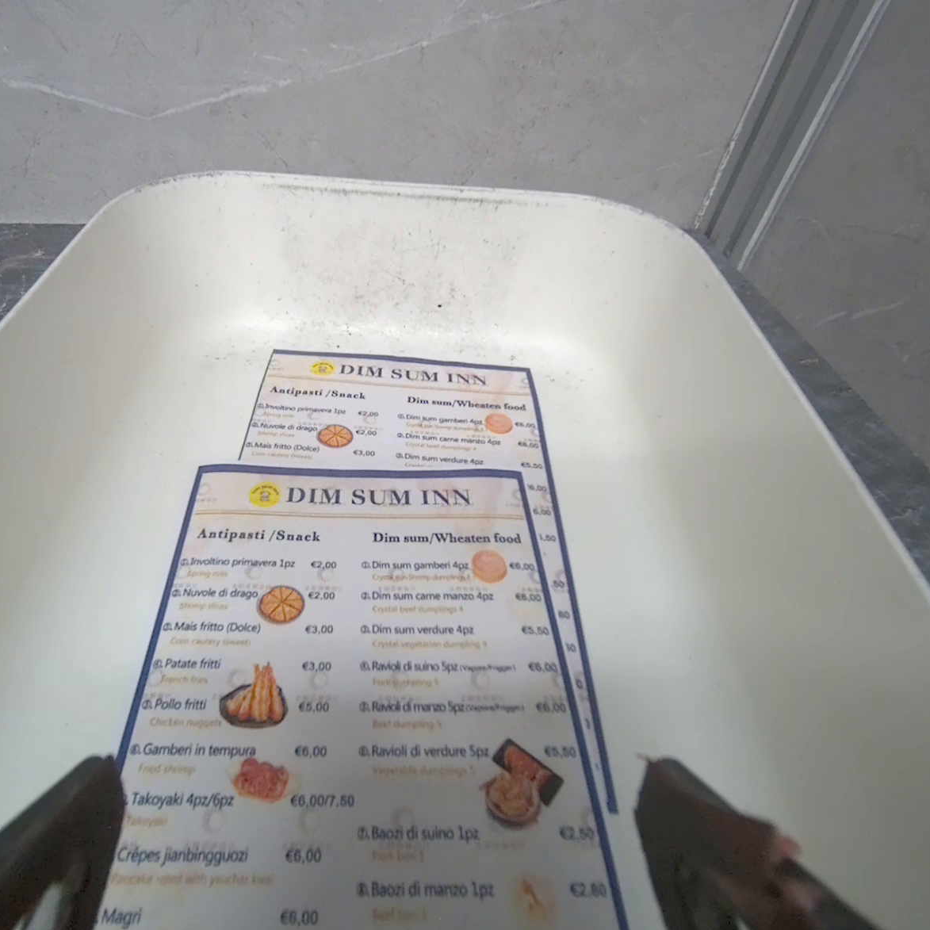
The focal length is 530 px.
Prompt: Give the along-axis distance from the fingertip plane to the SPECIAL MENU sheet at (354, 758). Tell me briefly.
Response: Around 1.8 inches to go.

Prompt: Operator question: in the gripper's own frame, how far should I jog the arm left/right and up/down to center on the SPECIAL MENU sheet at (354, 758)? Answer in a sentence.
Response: To center the SPECIAL MENU sheet at (354, 758) on the tool axis, the gripper moves 0.4 inches to the left and 2.1 inches down.

